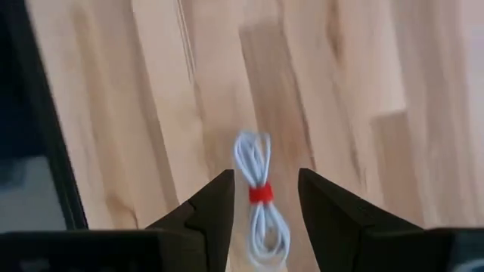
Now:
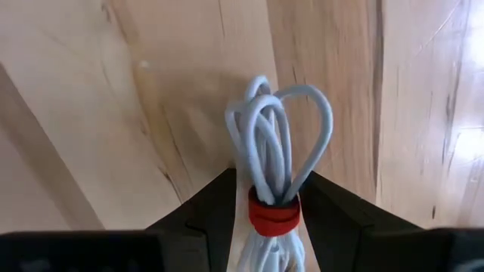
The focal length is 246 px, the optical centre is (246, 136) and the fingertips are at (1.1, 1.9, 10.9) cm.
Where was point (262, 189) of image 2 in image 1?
[249, 181]
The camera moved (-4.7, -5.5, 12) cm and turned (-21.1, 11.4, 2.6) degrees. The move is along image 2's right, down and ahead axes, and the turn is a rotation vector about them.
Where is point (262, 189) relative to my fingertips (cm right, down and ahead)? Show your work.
In image 1: (249, 181)
Lens distortion: small
Without the rotation = (249, 181) rotated by (21.1, -11.4, -2.6) degrees = (199, 90)
Disparity in y = 90 - 189 = -99 px
Pixels from centre = 90 - 136 = -46 px
Depth = (focal length × move down - pixels from centre × move ahead) / disparity = (246 × (-5.5) - (-46) × 12) / (-99) = (-1353 - (-552)) / (-99) = -801 / (-99) = 8.1 cm
Right of the camera = (x - centre x) × depth / focal length = (262 - 246) × 8.1 / 246 = 0.5 cm
Down from the camera = (y - centre y) × depth / focal length = (189 - 136) × 8.1 / 246 = 1.7 cm
From the fingertips = (right, down, depth) - fingertips = (0.5, 1.7, 8.1) - (1.1, 1.9, 10.9) = (-0.6, -0.2, -2.8) cm
Would closing now pinch that exact spot? maybe
